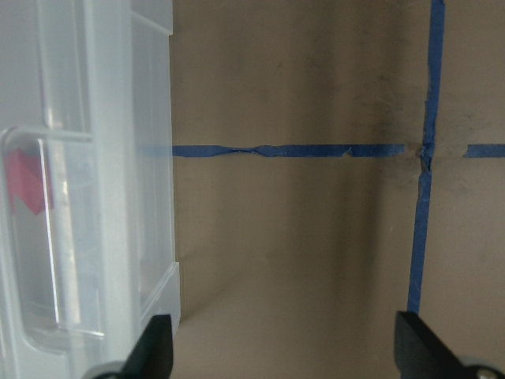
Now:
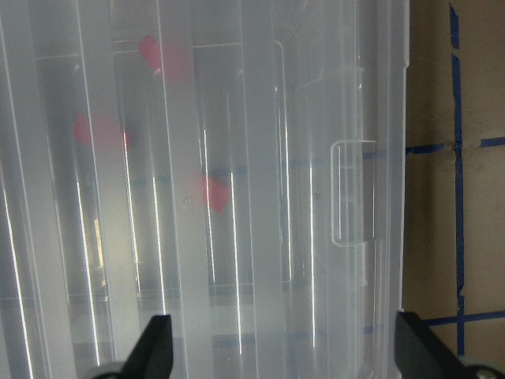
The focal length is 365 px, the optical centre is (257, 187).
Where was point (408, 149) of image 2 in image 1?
[340, 148]
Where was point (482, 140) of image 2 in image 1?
[470, 145]
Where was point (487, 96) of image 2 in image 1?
[488, 71]
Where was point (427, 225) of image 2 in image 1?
[363, 269]
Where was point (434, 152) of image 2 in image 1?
[385, 157]
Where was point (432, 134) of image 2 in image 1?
[385, 128]
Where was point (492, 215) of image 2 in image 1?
[472, 269]
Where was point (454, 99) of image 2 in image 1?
[428, 71]
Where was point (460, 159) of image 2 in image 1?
[428, 174]
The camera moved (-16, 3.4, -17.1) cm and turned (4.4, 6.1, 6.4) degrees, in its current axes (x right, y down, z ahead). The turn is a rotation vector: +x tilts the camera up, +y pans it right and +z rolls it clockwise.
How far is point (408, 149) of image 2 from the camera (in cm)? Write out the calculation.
Match in image 1: (340, 148)
Lens distortion: small
Without the rotation = (340, 148) rotated by (-4.4, -6.1, -6.4) degrees = (296, 170)
Parallax in x = 296 − 408 = -112 px
Pixels from centre = 296 − 257 = 39 px
Depth = (focal length × move right − pixels from centre × move ahead) / parallax = (365 × (-16) − 39 × (-17.1)) / (-112) = (-5840 − (-666.9)) / (-112) = -5173.1 / (-112) = 46.2 cm
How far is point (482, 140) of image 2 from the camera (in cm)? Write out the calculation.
Match in image 1: (470, 145)
Lens distortion: small
Without the rotation = (470, 145) rotated by (-4.4, -6.1, -6.4) degrees = (415, 155)
Parallax in x = 415 − 482 = -67 px
Pixels from centre = 415 − 257 = 158 px
Depth = (focal length × move right − pixels from centre × move ahead) / parallax = (365 × (-16) − 158 × (-17.1)) / (-67) = (-5840 − (-2701.8)) / (-67) = -3138.2 / (-67) = 46.8 cm
